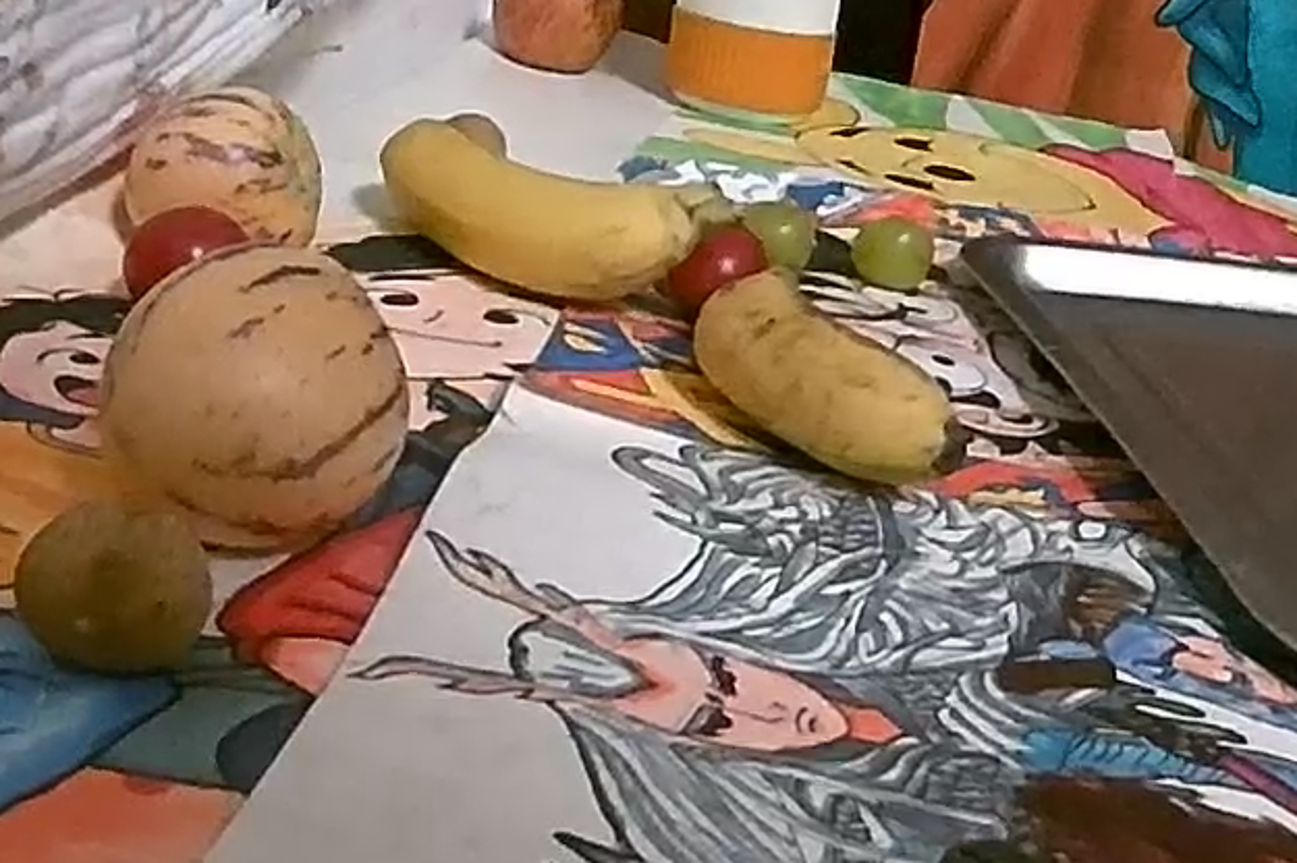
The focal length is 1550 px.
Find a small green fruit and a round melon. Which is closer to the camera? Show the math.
Small green fruit: pixel (113, 579), depth: about 21.8 cm
Round melon: pixel (258, 393), depth: about 24.5 cm
Compare the depths: 21.8 < 24.5
Closer: small green fruit
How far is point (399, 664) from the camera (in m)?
0.239
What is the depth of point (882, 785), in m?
0.220
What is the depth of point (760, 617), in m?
0.266
